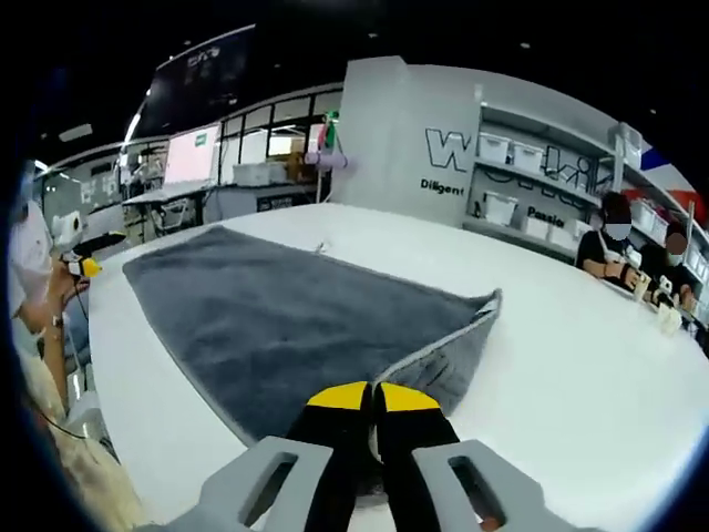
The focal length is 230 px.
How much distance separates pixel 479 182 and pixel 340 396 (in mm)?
2723

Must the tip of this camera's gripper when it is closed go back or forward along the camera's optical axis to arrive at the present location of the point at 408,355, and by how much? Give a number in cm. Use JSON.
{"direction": "forward", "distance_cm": 11.1}

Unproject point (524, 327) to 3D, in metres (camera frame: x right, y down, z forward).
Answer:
(0.249, 0.080, 0.309)

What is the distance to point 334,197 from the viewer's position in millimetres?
2876

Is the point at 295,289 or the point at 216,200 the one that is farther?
the point at 216,200

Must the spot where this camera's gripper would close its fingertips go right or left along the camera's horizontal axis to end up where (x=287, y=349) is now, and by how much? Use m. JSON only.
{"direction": "left", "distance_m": 0.093}

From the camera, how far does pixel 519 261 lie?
0.674m

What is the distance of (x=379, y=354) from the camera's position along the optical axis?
23.8 cm

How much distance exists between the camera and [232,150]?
4.274m

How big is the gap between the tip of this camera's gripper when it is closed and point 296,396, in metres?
0.096

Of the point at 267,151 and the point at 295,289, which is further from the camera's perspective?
the point at 267,151

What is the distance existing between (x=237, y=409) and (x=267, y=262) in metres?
0.300

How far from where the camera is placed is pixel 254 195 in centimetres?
200.5

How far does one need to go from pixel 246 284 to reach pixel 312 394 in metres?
0.216

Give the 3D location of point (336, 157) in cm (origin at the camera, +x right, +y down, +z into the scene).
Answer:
(-35.0, -129.9, 229.4)

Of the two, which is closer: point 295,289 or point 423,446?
point 423,446

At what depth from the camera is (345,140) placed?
8.366 ft

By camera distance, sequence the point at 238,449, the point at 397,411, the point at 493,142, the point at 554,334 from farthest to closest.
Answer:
the point at 493,142
the point at 554,334
the point at 238,449
the point at 397,411

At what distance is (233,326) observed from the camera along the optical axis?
23.2 cm

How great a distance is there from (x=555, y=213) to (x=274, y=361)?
2.920 meters

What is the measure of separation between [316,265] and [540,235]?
7.100 ft

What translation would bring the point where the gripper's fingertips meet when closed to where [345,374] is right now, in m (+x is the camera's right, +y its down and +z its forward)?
(-0.033, 0.035, 0.079)

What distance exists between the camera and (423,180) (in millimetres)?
2525

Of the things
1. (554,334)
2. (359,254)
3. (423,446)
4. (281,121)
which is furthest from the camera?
(281,121)

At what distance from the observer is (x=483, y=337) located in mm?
264

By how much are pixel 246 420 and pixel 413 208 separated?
279.2cm

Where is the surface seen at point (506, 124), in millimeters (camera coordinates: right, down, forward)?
(1453, -1610, 1754)
